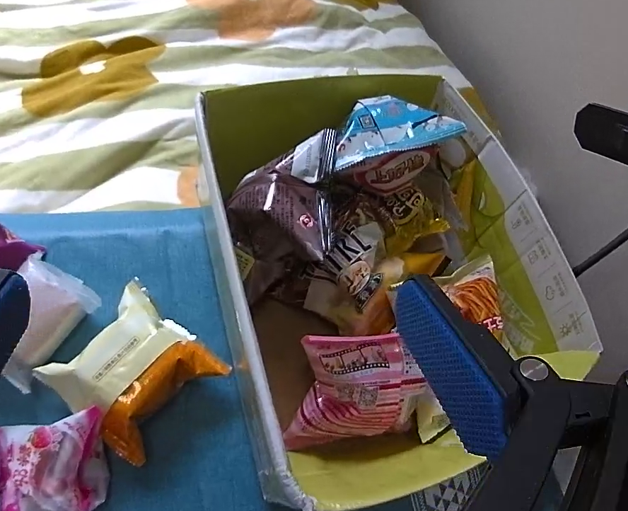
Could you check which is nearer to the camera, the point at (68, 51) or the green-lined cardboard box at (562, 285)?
green-lined cardboard box at (562, 285)
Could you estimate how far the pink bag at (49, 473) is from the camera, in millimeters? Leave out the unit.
244
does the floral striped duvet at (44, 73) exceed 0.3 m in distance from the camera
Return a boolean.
true
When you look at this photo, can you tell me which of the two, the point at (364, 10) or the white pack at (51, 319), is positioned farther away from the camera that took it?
point at (364, 10)
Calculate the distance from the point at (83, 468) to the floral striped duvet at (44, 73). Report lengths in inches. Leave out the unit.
30.4
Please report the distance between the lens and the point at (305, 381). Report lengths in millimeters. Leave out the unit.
369
